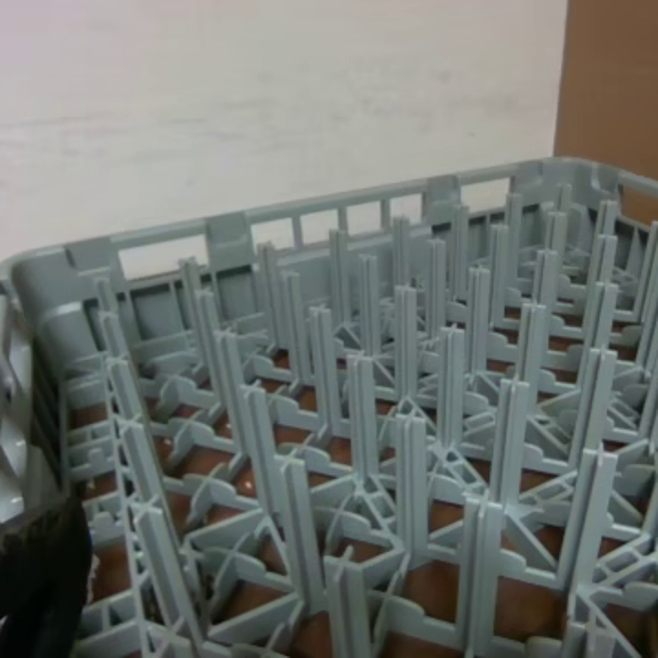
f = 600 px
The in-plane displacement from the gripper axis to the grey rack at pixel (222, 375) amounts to 10.8 cm to the left and 10.6 cm down.
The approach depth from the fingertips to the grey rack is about 24.3 cm.
